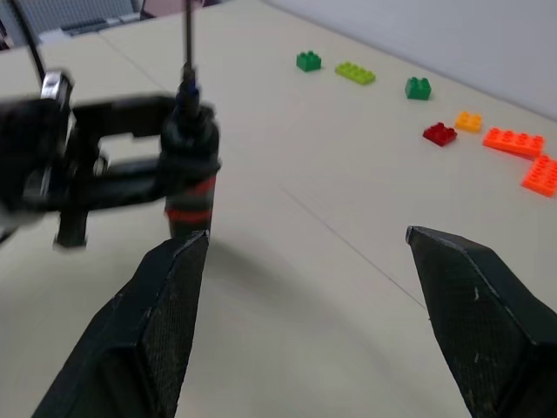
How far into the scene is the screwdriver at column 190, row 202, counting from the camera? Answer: Around 20.5 cm
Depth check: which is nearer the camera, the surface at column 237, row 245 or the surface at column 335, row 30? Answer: The surface at column 237, row 245
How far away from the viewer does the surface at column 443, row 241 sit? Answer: Around 8.3 cm
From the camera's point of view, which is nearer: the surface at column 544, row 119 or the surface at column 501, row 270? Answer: The surface at column 501, row 270
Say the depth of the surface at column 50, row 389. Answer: Around 5.2 cm
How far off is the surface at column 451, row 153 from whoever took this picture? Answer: Around 42.9 cm
